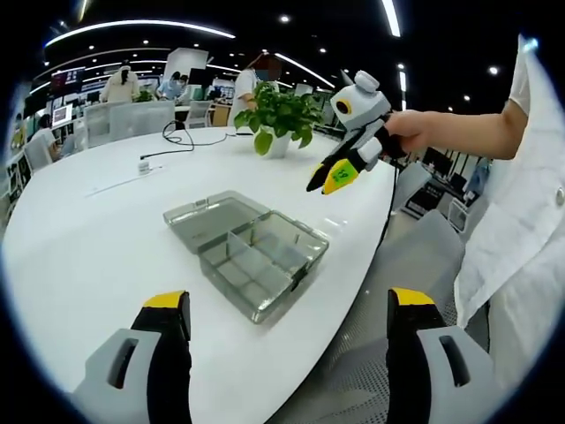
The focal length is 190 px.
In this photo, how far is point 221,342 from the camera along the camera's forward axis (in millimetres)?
161

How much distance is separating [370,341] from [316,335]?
71 mm

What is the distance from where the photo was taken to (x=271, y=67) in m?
1.294

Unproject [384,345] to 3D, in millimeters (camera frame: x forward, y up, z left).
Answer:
(151, -156, -113)

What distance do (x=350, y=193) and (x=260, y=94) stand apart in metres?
0.531

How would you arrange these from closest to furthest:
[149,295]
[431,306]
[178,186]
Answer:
1. [431,306]
2. [149,295]
3. [178,186]

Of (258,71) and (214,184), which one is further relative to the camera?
(258,71)

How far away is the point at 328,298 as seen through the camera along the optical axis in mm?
249

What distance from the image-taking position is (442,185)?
6.614ft

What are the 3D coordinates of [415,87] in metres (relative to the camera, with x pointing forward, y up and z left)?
(3.042, 3.083, -3.223)

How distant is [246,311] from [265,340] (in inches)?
1.75

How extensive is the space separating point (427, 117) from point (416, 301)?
270 millimetres

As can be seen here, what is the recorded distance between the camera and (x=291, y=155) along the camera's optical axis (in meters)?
0.856

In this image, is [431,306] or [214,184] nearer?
[431,306]

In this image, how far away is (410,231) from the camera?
1.021 feet

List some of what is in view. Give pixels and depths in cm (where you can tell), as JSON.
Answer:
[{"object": "lid", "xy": [213, 216], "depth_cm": 31.1}, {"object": "table", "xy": [80, 256]}]

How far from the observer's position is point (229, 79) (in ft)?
14.369

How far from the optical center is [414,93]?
3266 mm
